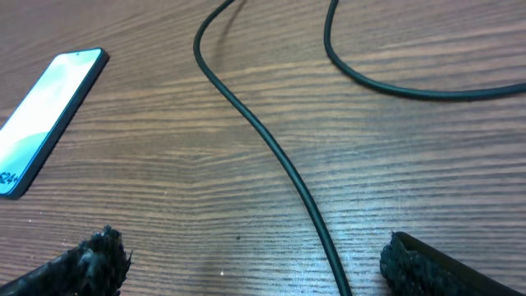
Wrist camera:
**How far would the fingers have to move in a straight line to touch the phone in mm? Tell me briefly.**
About 252 mm.

